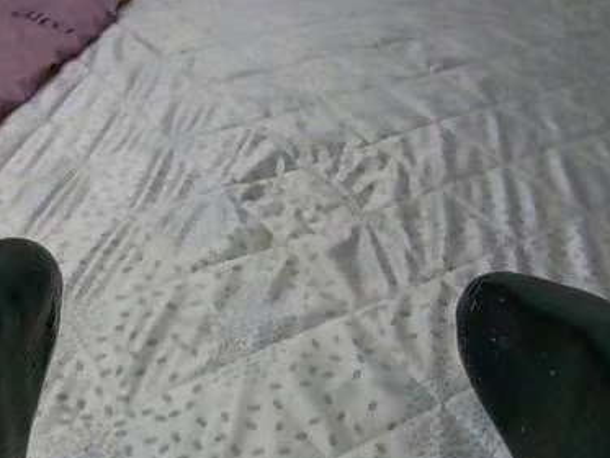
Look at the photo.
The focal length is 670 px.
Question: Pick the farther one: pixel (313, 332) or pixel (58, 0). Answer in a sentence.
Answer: Pixel (58, 0) is further.

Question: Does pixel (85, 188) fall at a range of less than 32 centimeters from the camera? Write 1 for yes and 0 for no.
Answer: 0

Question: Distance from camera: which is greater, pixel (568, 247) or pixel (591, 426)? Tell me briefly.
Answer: Pixel (568, 247), I'd say.

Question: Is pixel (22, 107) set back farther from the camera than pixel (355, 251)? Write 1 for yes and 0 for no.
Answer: 1

